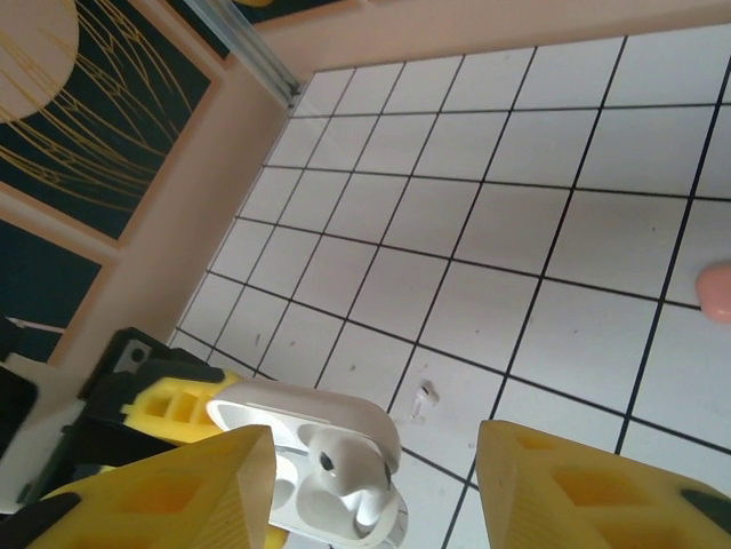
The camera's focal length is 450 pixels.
What move do the gripper fingers need, in their own frame, to reach the white earbud @ <348, 466>? A rough figure will do.
6mm to the left; 20mm down; 12mm forward.
What is the two-direction offset between the gripper axis and the white charging case @ <305, 509>? A rough figure will do.
18mm to the left; 38mm down.
How far past the fingertips, in the pointing direction, is the white charging case @ <305, 509>? A rough figure will do.
Roughly 13mm.
